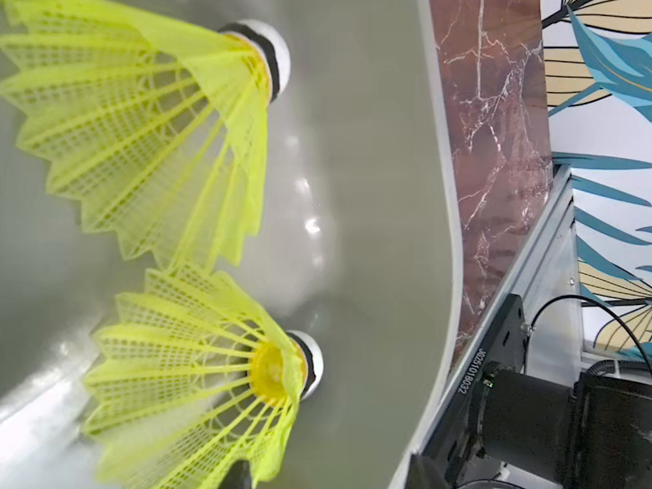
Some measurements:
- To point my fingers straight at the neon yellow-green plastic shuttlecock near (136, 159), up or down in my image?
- up
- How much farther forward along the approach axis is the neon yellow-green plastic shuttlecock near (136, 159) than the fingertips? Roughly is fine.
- 59 mm
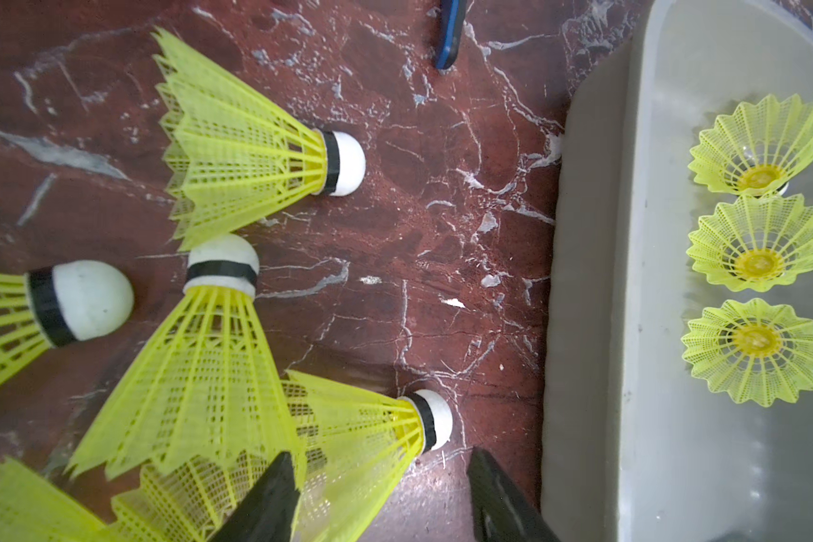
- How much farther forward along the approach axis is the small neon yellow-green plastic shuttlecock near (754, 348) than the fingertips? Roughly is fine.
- 120 mm
